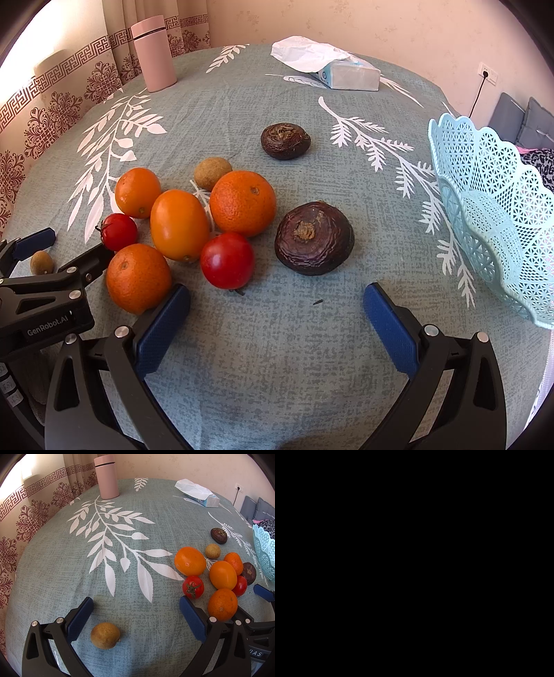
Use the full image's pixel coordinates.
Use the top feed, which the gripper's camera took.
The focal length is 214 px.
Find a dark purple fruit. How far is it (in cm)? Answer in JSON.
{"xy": [314, 238], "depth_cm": 10.3}
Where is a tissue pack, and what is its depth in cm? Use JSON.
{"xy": [346, 74], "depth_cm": 23.7}
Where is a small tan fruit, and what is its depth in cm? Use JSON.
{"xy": [212, 173], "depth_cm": 13.6}
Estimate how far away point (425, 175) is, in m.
0.162
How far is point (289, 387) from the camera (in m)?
0.080
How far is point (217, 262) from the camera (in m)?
0.096
